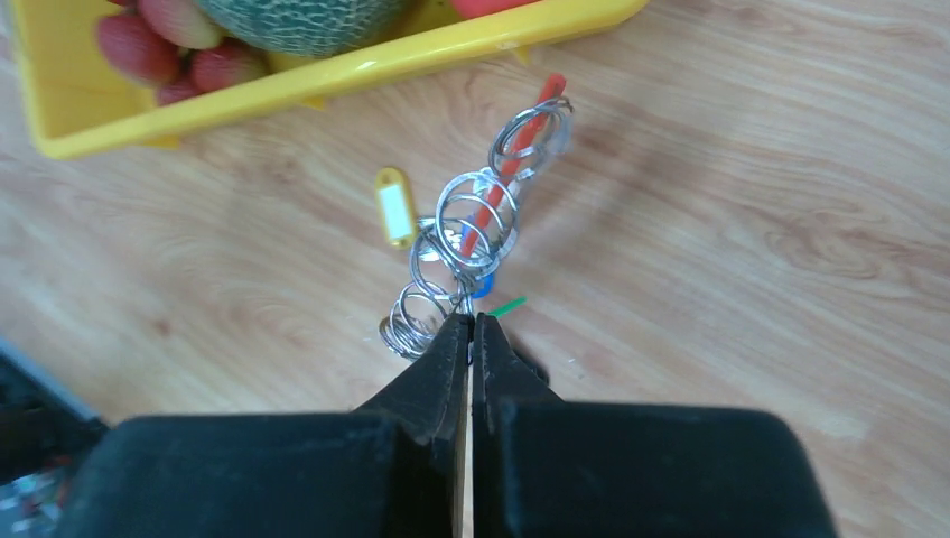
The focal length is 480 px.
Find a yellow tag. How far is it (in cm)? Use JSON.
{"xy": [393, 209], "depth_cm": 28.4}
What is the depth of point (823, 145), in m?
0.210
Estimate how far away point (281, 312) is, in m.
0.328
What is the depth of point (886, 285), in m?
0.208
